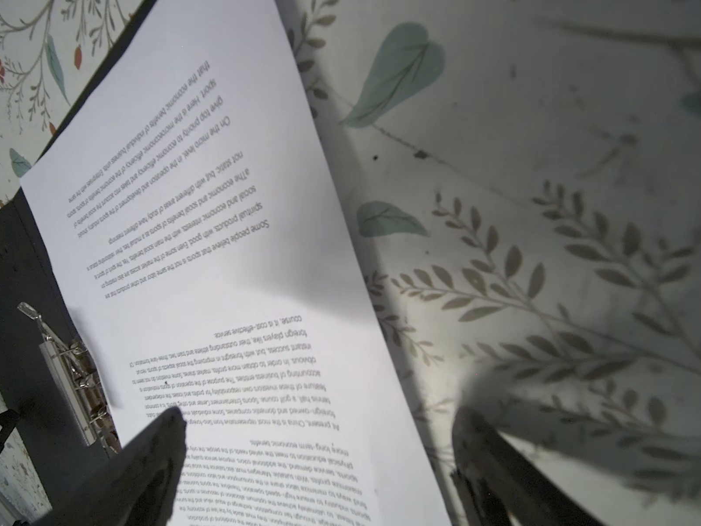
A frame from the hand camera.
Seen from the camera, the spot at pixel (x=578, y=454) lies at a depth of nine centimetres.
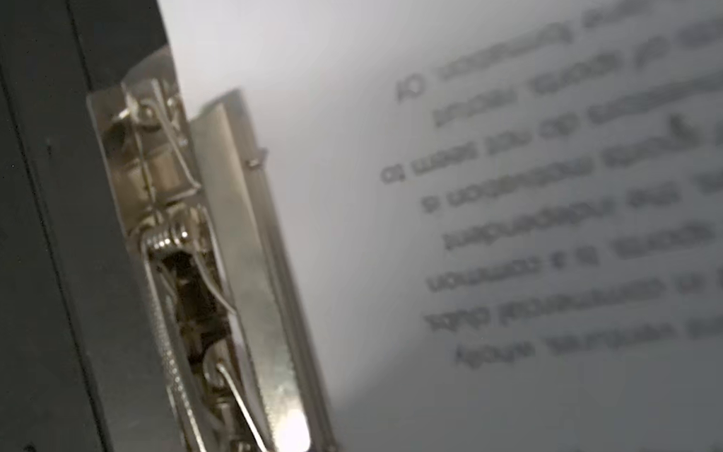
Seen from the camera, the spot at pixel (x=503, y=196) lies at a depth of seven centimetres.
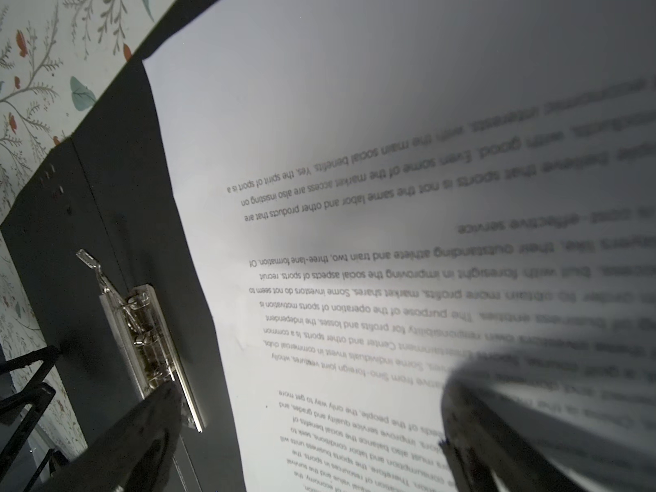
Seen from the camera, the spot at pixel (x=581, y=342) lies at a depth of eight centimetres.
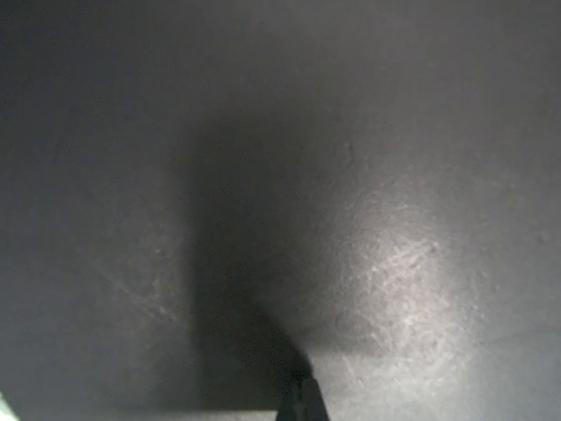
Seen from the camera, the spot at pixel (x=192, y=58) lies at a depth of seven centimetres.
